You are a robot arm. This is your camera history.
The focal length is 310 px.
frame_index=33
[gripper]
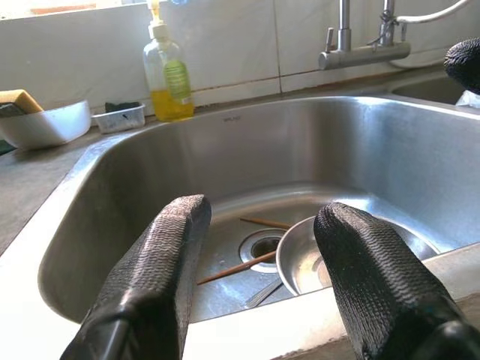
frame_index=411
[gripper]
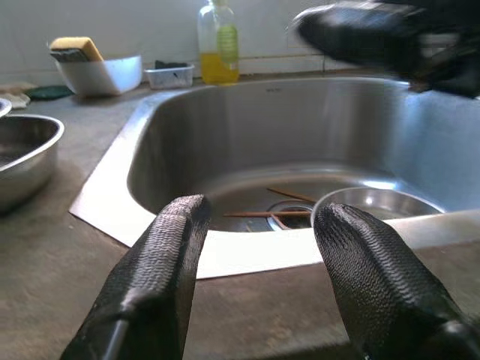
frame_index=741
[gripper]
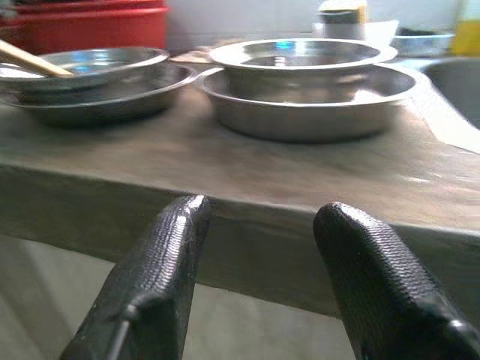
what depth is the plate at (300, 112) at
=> 18.6 cm.
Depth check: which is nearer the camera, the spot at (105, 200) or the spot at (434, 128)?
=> The spot at (105, 200).
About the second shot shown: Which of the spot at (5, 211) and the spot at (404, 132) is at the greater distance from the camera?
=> The spot at (404, 132).
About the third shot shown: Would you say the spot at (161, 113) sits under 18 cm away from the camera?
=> Nope.
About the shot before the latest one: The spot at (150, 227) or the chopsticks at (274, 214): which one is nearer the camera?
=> The spot at (150, 227).
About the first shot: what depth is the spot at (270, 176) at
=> 60.0 cm.
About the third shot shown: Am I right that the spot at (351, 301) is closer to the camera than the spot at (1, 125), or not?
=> Yep.
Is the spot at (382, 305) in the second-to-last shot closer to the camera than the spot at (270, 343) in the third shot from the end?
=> Yep.
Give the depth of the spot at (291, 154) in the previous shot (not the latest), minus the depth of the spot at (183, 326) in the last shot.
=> 55.7 cm.
